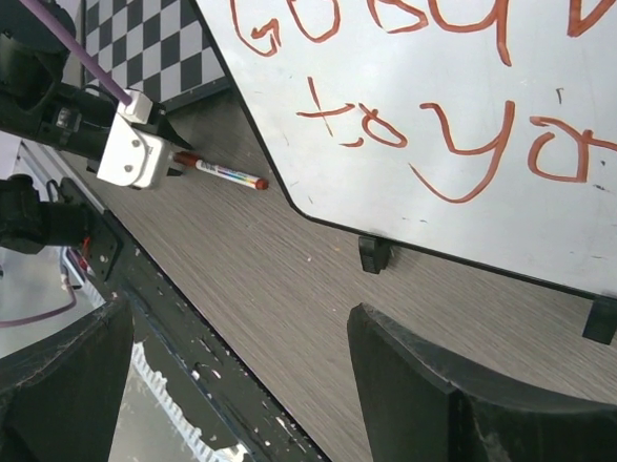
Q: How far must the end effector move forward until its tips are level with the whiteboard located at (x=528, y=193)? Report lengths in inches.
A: About 3.2 inches along the axis.
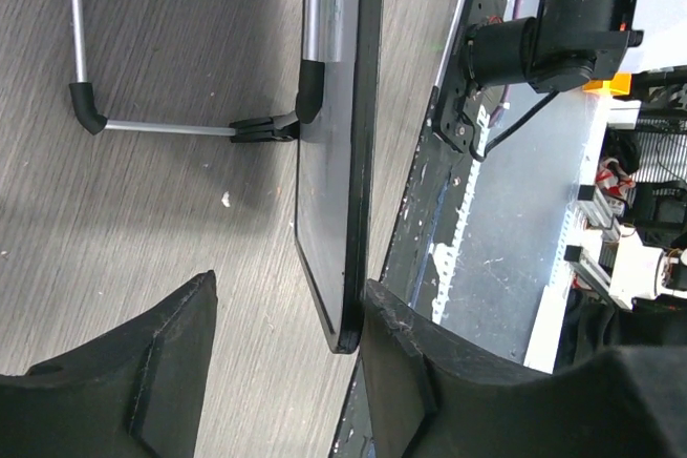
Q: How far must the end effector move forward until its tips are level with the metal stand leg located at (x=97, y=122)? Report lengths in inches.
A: About 4.4 inches along the axis.
